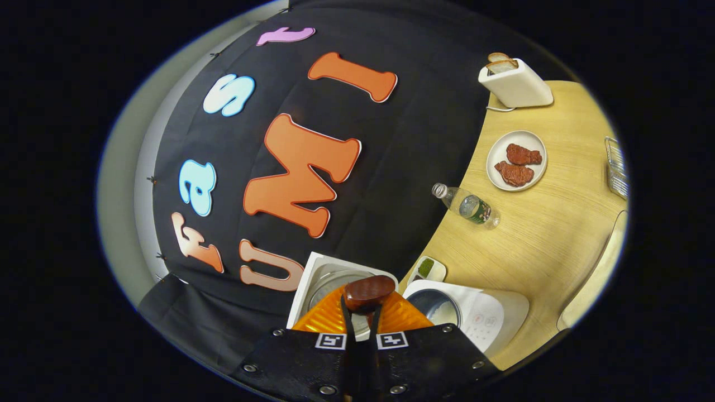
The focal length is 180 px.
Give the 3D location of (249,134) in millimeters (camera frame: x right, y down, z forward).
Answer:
(-340, -246, 440)

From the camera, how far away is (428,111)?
0.504m

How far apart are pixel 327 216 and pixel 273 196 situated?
18.9 cm

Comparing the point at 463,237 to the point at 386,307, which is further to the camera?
the point at 463,237

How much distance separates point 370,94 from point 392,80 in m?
0.110

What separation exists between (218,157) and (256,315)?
2.715 ft

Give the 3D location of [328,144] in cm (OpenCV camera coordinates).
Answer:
(-9.1, -20.0, 49.7)

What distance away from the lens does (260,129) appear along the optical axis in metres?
0.443

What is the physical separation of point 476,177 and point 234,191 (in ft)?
2.655

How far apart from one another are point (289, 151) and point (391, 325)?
0.529 meters

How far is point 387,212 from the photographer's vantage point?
0.597 meters

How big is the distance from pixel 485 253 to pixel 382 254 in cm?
38.0

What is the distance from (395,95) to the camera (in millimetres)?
473

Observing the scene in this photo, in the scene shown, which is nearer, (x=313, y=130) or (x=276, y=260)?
(x=313, y=130)

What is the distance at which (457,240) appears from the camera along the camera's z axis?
0.492 meters

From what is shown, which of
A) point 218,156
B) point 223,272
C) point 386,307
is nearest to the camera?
point 386,307

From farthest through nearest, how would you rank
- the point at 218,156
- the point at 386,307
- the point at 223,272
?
1. the point at 223,272
2. the point at 218,156
3. the point at 386,307

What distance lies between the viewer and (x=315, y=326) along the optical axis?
7.5 cm

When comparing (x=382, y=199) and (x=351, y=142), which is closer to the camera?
(x=351, y=142)

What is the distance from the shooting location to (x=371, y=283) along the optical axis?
11.3 centimetres

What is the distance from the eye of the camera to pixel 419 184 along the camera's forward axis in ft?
1.913

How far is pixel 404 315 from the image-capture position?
3.45 inches

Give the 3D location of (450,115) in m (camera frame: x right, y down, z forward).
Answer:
(0.337, -0.370, 0.516)
